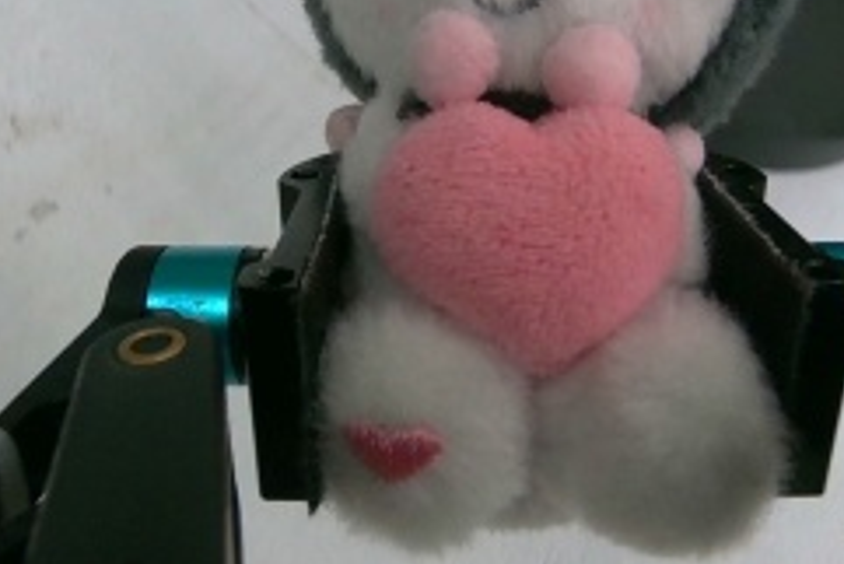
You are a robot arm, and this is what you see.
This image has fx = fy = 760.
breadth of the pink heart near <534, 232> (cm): 3.0
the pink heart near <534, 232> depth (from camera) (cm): 7.4
